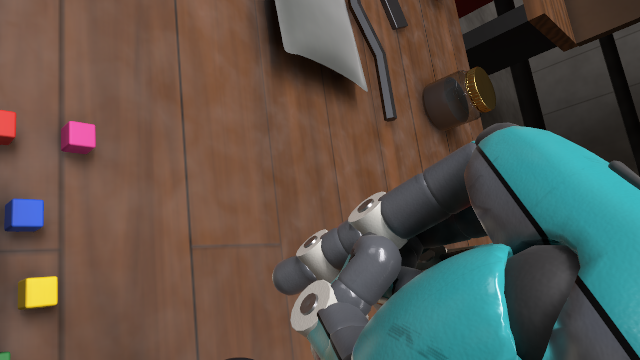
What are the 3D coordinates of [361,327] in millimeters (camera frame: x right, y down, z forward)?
(7, 25, 79)

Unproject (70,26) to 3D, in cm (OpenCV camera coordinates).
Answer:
(-23.5, -14.5, 43.8)

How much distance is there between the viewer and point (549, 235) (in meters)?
0.058

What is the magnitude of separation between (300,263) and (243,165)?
0.448 meters

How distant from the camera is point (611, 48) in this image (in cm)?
214.2

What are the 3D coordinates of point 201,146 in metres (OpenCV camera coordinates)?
(-0.130, -0.037, 0.511)

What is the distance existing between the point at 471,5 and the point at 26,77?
2725mm

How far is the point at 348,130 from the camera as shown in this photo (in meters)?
0.713

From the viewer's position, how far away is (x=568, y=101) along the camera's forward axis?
3.905 metres

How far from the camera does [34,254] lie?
370 millimetres

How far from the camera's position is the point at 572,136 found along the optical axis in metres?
3.862

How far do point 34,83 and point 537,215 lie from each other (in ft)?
1.468

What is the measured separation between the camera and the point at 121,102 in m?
0.456

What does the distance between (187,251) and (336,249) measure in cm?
39.3

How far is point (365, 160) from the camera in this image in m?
0.725

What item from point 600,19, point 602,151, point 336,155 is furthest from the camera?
point 602,151

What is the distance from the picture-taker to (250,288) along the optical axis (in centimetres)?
51.0

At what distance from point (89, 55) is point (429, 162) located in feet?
1.992

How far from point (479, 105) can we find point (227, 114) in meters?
0.505

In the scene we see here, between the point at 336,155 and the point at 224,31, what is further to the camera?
the point at 336,155

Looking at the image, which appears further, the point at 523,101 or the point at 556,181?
the point at 523,101

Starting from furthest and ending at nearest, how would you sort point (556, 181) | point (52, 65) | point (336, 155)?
1. point (336, 155)
2. point (52, 65)
3. point (556, 181)

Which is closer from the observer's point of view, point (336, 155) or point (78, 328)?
point (78, 328)
